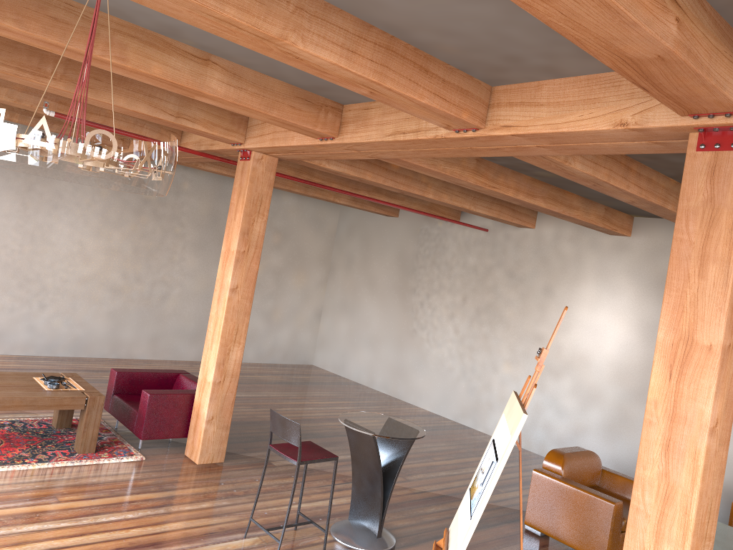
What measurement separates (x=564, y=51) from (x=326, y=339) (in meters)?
10.0

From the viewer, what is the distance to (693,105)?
2820mm

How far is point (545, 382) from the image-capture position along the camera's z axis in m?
8.85

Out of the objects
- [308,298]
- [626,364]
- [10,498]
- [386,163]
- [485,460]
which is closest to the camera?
[485,460]

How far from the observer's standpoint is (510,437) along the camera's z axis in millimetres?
3326

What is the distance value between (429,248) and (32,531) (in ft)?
25.0

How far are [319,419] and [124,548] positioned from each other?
443cm

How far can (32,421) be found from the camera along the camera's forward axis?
21.2ft

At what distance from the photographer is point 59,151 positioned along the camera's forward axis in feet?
7.01

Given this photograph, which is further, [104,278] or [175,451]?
[104,278]

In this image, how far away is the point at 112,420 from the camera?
7025mm

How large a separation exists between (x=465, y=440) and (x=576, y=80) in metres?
6.48

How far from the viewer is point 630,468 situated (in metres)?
7.81

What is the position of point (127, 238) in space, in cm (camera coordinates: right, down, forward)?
(-383, -12, 1014)

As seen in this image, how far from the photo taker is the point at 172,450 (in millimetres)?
6373

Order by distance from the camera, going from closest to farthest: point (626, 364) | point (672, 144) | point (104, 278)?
point (672, 144)
point (626, 364)
point (104, 278)

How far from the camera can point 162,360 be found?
420 inches

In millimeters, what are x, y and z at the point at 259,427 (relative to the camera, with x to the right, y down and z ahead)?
(-1301, 2214, 7709)

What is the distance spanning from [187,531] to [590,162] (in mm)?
4055

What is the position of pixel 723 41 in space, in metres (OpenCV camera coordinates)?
(1.44, -0.82, 2.55)

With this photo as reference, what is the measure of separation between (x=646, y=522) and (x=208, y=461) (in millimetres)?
4363

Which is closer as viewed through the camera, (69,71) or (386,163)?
(69,71)

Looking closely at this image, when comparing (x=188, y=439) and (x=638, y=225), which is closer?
(x=188, y=439)
